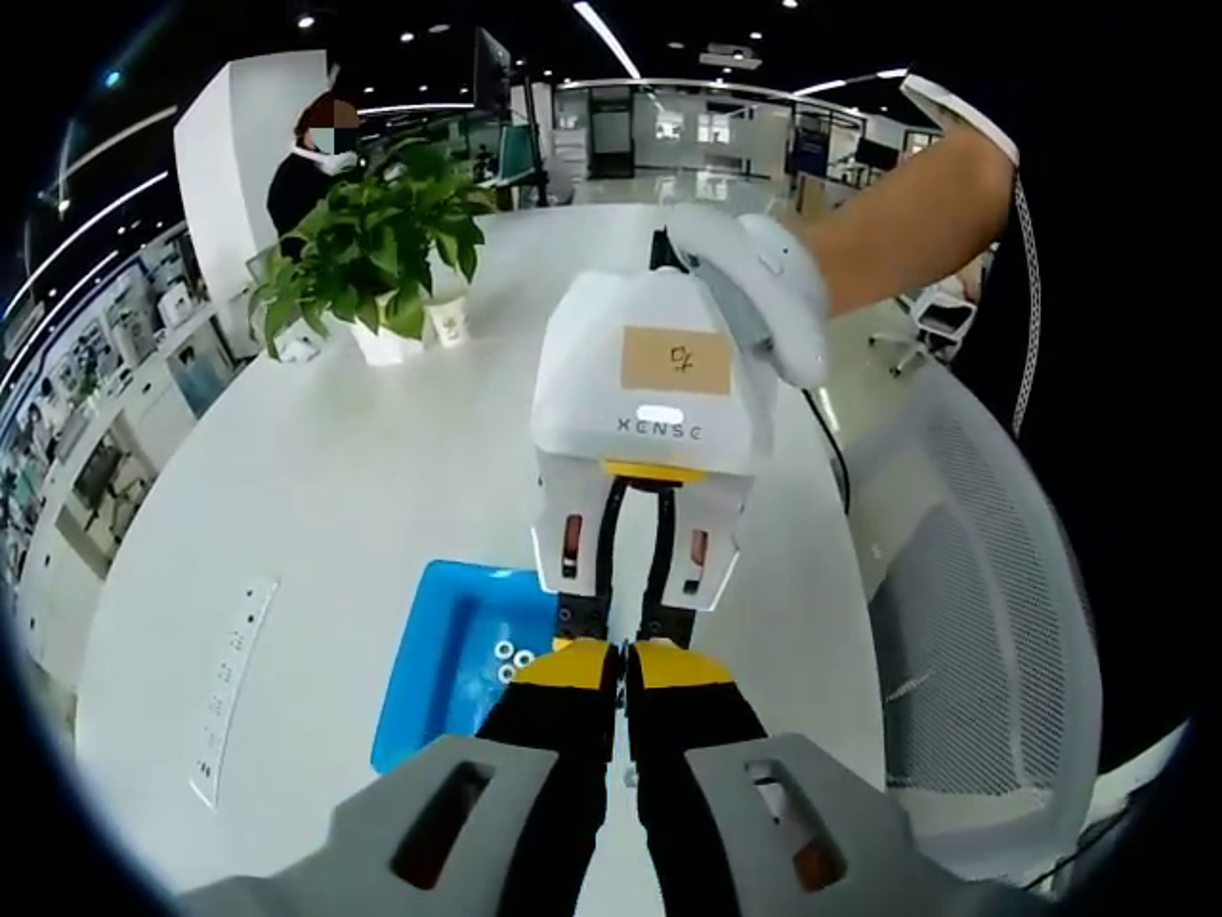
What would the coordinates of the tan square sticker be in the camera's reference frame (x right, y down, z forward), in inches?
(0.4, -0.9, 3.5)
Where is the potted plant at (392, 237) located with respect to the camera? Answer as x, y, z in inches, with axes x right, y down, z forward.
(-10.3, -10.1, 14.2)
